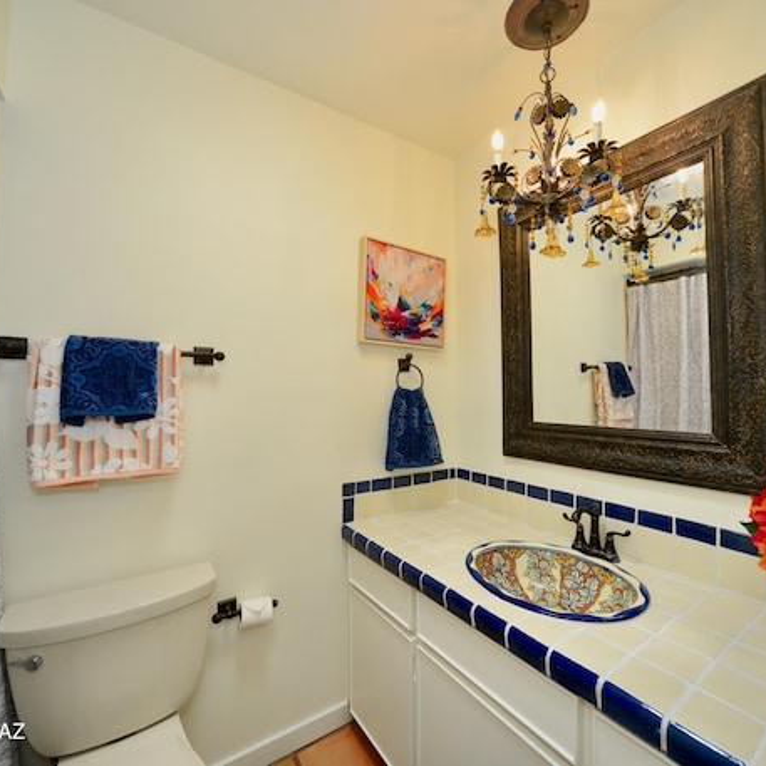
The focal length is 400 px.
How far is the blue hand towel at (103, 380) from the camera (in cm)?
104.5
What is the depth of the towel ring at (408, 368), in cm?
167.6
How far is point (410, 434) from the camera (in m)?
1.612
